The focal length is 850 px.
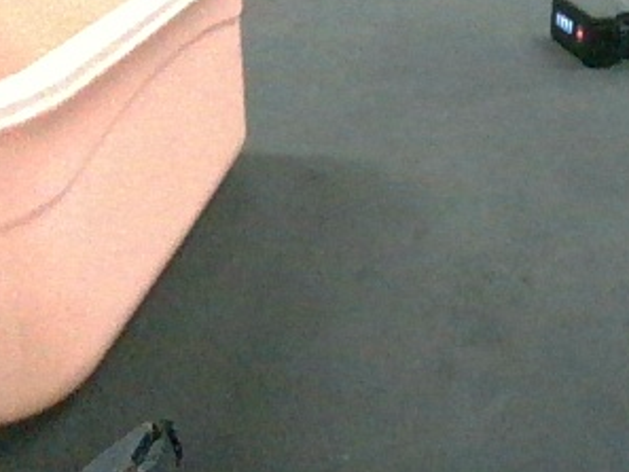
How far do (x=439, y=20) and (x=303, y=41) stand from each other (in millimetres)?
145

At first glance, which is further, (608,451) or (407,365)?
(407,365)

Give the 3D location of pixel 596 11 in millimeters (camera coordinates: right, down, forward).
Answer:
(238, -191, 698)

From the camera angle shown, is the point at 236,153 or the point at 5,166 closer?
the point at 5,166

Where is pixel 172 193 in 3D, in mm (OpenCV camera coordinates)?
(-68, -21, 431)

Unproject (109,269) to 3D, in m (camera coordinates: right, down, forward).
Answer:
(-0.085, 0.014, 0.372)

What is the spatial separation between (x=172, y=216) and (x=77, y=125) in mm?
123

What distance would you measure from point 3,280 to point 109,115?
0.077 meters

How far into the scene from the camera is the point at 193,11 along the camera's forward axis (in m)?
0.413

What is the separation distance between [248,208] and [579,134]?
24.2 cm

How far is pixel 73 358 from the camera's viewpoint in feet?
1.142

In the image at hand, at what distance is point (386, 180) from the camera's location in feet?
1.750

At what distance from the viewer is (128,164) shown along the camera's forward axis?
14.63 inches

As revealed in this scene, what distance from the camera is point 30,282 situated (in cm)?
31.6

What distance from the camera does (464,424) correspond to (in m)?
0.338

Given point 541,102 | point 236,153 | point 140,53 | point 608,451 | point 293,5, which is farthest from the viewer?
point 293,5

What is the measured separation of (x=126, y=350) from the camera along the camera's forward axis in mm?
397

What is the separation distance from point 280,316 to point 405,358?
0.224 feet

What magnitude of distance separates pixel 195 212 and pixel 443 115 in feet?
0.775

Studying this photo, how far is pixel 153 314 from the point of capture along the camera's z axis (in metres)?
0.421

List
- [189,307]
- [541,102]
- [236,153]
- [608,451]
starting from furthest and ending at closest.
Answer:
[541,102]
[236,153]
[189,307]
[608,451]

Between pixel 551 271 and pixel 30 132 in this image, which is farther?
pixel 551 271

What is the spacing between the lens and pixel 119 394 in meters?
0.371
